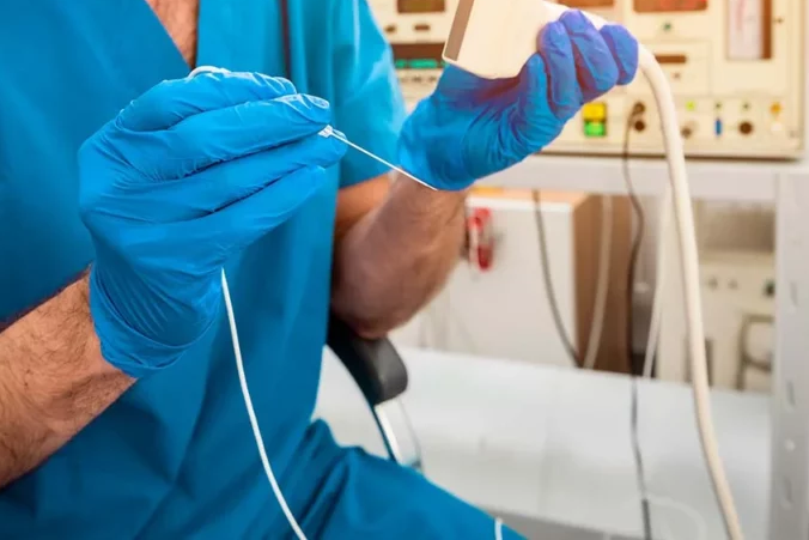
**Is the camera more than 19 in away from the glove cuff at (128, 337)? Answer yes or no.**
Yes.

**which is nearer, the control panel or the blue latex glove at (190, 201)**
The blue latex glove, by the look of it.

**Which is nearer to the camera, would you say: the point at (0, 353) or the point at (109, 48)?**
The closer one is the point at (0, 353).

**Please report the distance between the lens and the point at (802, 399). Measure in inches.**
The depth is 39.0 in.

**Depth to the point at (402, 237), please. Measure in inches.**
Around 35.0 in.

